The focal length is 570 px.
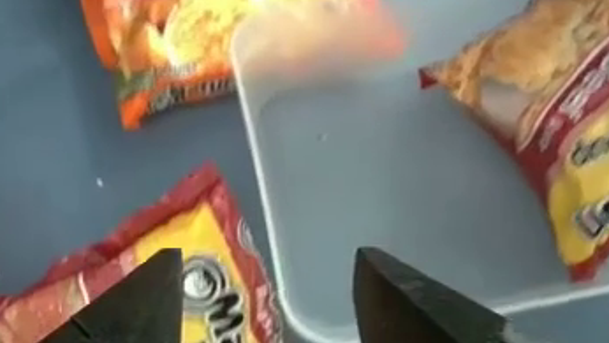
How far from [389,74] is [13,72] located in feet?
0.61

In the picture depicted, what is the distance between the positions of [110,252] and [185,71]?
89mm

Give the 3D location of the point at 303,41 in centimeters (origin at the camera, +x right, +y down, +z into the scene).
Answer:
(-0.1, -5.5, 24.7)

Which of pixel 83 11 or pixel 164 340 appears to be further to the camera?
pixel 83 11

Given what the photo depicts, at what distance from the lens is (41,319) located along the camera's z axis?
197 mm

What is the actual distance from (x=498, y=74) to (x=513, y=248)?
7.6cm

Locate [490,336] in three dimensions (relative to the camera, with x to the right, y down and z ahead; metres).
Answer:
(0.023, 0.021, 0.075)

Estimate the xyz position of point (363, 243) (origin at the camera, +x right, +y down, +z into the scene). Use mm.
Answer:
(25, 32, 260)

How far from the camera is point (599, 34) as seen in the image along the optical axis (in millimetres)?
219

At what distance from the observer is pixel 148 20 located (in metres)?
0.26

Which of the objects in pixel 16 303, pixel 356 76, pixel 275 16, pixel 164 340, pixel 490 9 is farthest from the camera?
pixel 356 76

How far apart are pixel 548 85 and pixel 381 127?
0.241 feet

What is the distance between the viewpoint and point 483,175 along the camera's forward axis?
274 mm

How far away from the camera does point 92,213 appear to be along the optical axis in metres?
0.25

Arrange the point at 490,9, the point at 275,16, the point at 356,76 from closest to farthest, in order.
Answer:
1. the point at 275,16
2. the point at 490,9
3. the point at 356,76

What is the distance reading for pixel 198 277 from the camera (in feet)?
0.68

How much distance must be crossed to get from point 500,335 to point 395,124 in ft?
0.68

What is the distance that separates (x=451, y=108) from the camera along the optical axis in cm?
28.3

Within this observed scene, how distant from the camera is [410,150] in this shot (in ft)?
0.90

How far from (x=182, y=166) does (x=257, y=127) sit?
0.04 metres

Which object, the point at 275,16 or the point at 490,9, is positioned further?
the point at 490,9

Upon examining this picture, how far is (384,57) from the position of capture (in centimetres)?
27.6

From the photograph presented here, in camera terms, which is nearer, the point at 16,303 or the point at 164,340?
the point at 164,340
